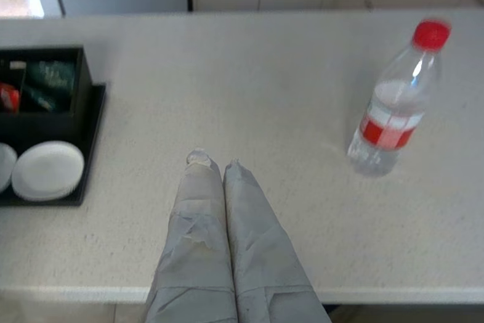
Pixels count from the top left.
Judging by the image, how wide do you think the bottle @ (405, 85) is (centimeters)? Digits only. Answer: 6
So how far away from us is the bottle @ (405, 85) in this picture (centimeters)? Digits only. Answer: 44
